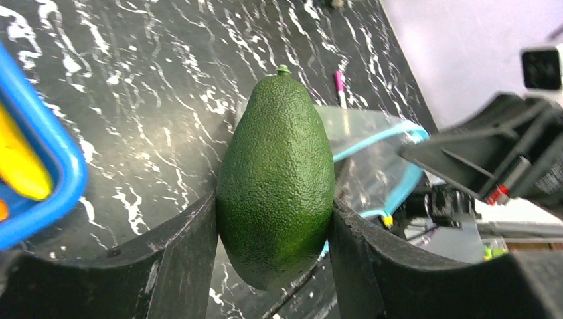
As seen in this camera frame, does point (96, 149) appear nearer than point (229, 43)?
Yes

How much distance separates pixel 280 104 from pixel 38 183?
0.291 m

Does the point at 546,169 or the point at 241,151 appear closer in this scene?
the point at 241,151

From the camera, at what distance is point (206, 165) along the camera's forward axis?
433 mm

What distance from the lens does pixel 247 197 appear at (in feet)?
0.368

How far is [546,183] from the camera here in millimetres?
257

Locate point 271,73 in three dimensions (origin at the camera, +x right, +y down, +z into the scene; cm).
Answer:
(-0.8, -15.9, 51.4)

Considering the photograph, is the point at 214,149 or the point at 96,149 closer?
the point at 96,149

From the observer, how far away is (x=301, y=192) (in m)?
0.111

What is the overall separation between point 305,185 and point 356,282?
3.9 cm

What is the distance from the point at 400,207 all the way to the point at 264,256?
23.80 inches

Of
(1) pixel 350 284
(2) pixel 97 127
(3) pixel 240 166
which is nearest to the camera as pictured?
(1) pixel 350 284

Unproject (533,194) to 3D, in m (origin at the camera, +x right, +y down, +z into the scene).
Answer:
(0.242, 0.030, 0.267)

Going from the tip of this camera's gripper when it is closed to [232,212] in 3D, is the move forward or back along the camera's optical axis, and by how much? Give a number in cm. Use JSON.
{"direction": "back", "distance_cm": 3.2}

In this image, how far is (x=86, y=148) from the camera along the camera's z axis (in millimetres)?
357

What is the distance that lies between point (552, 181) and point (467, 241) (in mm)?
622

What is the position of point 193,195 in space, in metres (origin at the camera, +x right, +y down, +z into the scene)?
(-0.121, 0.049, 0.418)

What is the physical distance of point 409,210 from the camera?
63.3 centimetres

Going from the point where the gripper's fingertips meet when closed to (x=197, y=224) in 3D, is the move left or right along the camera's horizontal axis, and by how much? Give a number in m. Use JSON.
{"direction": "left", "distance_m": 0.026}

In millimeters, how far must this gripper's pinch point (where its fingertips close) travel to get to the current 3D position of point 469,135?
207

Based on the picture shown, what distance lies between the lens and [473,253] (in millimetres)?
789

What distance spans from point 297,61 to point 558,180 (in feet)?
1.371

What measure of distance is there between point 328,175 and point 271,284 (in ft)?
0.179

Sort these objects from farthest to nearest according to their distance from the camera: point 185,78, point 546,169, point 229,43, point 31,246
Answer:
point 229,43
point 185,78
point 31,246
point 546,169

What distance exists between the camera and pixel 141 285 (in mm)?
61

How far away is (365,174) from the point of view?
0.307m

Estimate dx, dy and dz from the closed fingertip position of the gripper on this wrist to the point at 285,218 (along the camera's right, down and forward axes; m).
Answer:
(0.006, 0.003, -0.039)
